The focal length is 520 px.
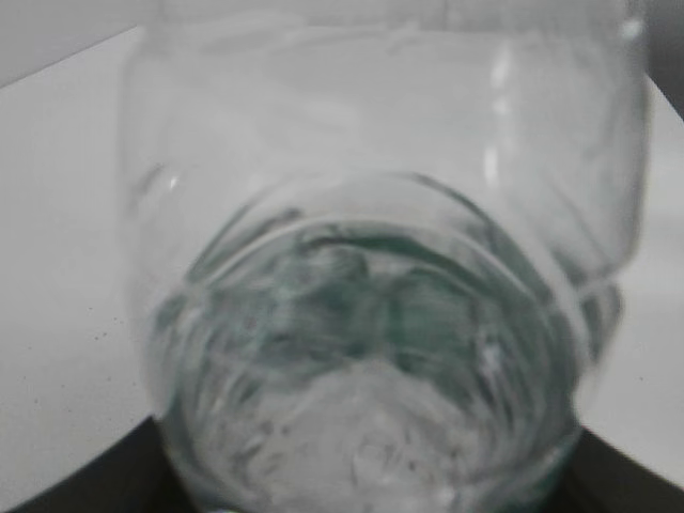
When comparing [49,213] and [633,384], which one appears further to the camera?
[49,213]

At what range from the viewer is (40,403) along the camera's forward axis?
202mm

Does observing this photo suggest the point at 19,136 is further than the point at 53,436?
Yes

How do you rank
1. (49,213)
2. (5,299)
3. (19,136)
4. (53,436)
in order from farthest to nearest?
(19,136) → (49,213) → (5,299) → (53,436)

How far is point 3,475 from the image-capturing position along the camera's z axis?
0.578 feet

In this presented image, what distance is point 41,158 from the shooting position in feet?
1.228

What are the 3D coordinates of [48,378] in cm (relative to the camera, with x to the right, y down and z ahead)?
(-11.8, 5.6, 21.3)

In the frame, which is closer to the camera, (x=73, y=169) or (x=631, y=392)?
(x=631, y=392)

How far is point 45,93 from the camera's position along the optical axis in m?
0.478

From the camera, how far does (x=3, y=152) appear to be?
0.383 meters

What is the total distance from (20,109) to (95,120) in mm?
75

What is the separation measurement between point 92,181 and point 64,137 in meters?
0.083

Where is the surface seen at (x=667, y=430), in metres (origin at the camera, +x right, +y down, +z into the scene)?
(0.118, 0.069, 0.192)

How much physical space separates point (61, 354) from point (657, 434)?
23.5 cm

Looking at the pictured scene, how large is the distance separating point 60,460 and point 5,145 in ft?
0.970

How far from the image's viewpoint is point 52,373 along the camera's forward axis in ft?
0.705

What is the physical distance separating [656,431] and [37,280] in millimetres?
279

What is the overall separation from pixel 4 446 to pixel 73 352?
0.047 meters

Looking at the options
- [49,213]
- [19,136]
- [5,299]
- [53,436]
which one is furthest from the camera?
[19,136]

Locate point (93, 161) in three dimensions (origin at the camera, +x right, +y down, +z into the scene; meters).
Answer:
(-0.174, -0.054, 0.371)

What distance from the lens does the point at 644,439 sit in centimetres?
18.9

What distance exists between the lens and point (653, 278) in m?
0.261

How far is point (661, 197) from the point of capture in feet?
1.060
